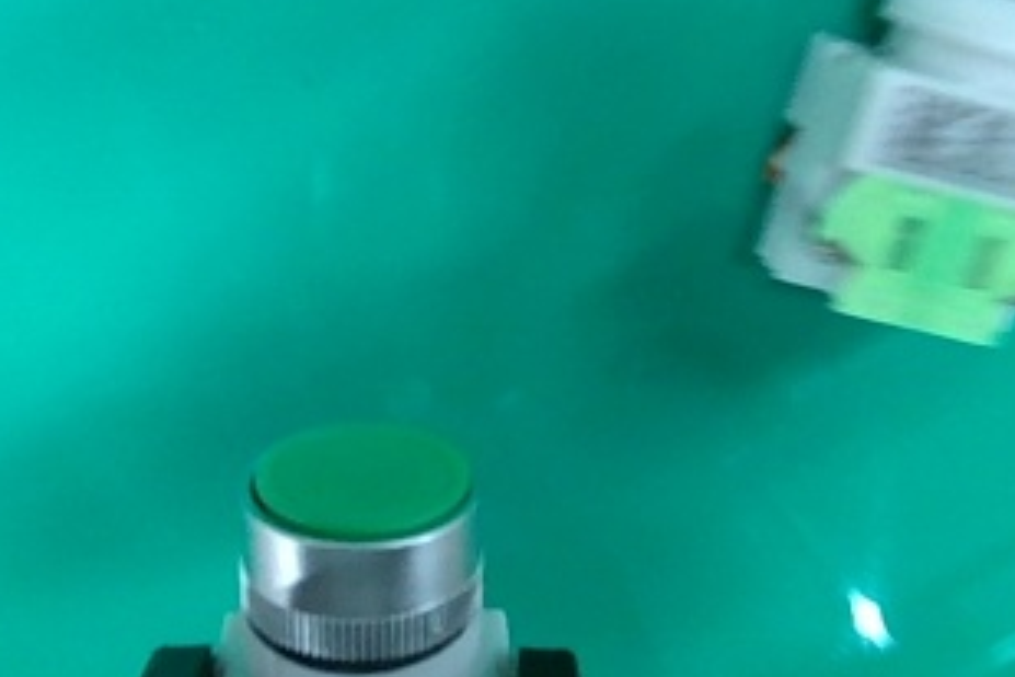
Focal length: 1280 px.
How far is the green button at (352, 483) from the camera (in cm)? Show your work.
Physical span ~ 2.4 cm
Opposite edges: (254, 483), (468, 483)
Apparent span = 468 - 254 = 214 px
Depth = focal length * physical span / apparent span = 1280 * 2.4 / 214 = 14.4 cm
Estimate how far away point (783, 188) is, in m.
0.19
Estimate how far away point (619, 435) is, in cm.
21.3
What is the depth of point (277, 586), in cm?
13.3
